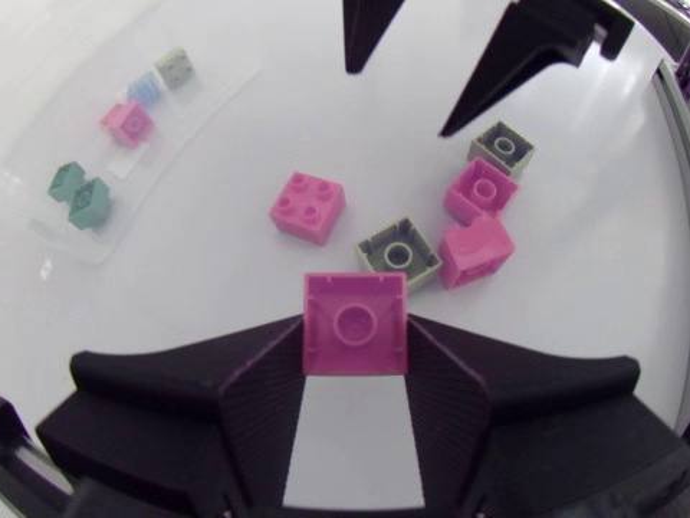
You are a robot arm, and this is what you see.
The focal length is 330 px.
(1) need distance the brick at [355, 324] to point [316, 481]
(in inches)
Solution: That's roughly 4.0in.
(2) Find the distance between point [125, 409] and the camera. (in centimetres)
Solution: Estimated at 3.9cm.
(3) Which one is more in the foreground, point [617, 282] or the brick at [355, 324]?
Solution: The brick at [355, 324], by the look of it.
